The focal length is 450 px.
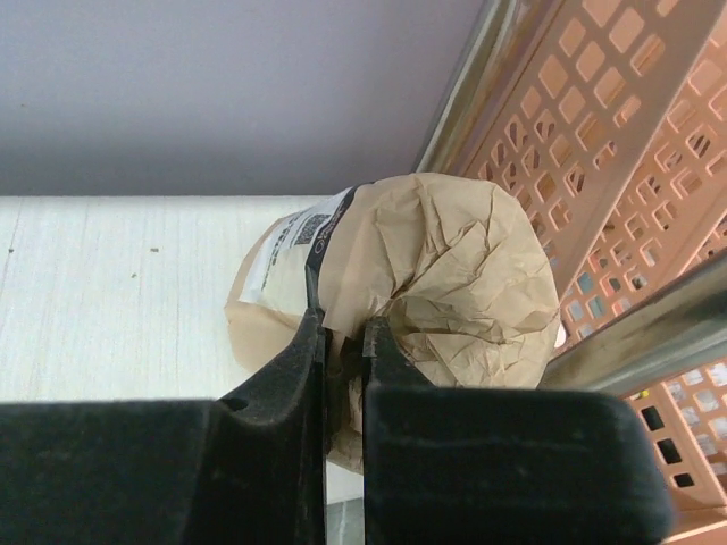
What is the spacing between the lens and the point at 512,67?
27.3 centimetres

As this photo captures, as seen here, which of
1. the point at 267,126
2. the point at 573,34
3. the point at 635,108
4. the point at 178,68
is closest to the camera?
the point at 635,108

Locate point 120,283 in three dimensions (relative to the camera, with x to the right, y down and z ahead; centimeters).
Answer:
(-14.4, 0.8, 25.3)

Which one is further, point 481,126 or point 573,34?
point 481,126

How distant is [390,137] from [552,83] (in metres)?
0.12

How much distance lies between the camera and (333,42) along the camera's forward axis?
0.26 m

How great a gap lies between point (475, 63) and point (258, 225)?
16.5 cm

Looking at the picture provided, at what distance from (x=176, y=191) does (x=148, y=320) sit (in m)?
0.12

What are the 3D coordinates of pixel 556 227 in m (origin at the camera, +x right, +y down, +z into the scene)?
(0.103, -0.023, 0.250)

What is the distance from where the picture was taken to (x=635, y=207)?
29.3 centimetres

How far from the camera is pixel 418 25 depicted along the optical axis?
0.26 m

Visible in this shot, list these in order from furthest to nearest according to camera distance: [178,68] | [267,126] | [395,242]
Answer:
[267,126] → [178,68] → [395,242]

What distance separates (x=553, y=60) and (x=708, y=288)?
0.17 metres

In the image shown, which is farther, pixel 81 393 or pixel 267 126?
pixel 267 126

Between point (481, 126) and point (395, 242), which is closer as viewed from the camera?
point (395, 242)

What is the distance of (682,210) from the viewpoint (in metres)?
0.26

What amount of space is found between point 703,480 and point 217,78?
1.223 feet

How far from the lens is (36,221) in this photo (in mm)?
260

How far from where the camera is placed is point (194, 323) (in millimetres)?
252

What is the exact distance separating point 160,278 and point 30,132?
122 mm

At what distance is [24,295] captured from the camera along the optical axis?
237 mm

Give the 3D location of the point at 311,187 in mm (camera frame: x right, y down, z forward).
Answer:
(-48, -65, 359)

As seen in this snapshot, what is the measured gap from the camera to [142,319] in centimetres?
24.6
